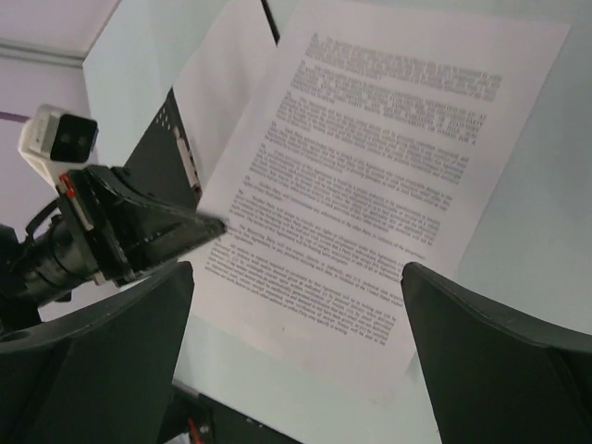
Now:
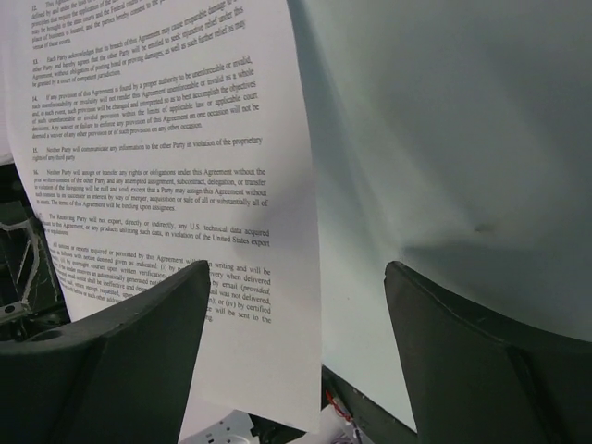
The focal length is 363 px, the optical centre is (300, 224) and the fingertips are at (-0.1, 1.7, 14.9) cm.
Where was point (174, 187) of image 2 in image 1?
[352, 252]
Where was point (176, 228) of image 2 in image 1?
[343, 275]
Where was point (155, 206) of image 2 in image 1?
[334, 257]
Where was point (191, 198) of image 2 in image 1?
[362, 263]
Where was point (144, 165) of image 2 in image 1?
[336, 230]
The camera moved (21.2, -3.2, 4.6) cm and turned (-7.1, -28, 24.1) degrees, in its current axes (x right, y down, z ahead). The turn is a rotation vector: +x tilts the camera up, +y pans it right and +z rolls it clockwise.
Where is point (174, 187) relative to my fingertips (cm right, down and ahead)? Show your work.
Same point in image 1: (352, 252)
Lens distortion: small
With the camera's turn undone = (352, 252) rotated by (7.1, 28, -24.1) degrees = (558, 136)
Disparity in x = 558 - 174 = 384 px
Pixels from centre = 558 - 300 = 258 px
Depth = (focal length * move right - pixels from centre * move ahead) / disparity = (363 * 21.2 - 258 * 4.6) / 384 = (7695.6 - 1186.8) / 384 = 6508.8 / 384 = 16.9 cm
Right of the camera = (x - centre x) * depth / focal length = (174 - 300) * 16.9 / 363 = -5.9 cm
Down from the camera = (y - centre y) * depth / focal length = (187 - 224) * 16.9 / 363 = -1.7 cm
Offset = (right, down, depth) - fingertips = (-5.9, -1.7, 16.9) - (-0.1, 1.7, 14.9) = (-5.8, -3.4, 2.0) cm
If I closed now, would that point be between the fingertips? no
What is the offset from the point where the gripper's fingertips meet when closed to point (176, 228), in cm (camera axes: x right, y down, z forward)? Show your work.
Same point in image 1: (343, 275)
Lens distortion: small
With the camera's turn undone = (343, 275) rotated by (7.1, 28, -24.1) degrees = (557, 167)
Disparity in x = 557 - 176 = 381 px
Pixels from centre = 557 - 300 = 257 px
Depth = (focal length * move right - pixels from centre * move ahead) / disparity = (363 * 21.2 - 257 * 4.6) / 381 = (7695.6 - 1182.2) / 381 = 6513.4 / 381 = 17.1 cm
Right of the camera = (x - centre x) * depth / focal length = (176 - 300) * 17.1 / 363 = -5.8 cm
Down from the camera = (y - centre y) * depth / focal length = (228 - 224) * 17.1 / 363 = 0.2 cm
Offset = (right, down, depth) - fingertips = (-5.8, 0.2, 17.1) - (-0.1, 1.7, 14.9) = (-5.7, -1.5, 2.2) cm
If I closed now, would that point be between the fingertips? no
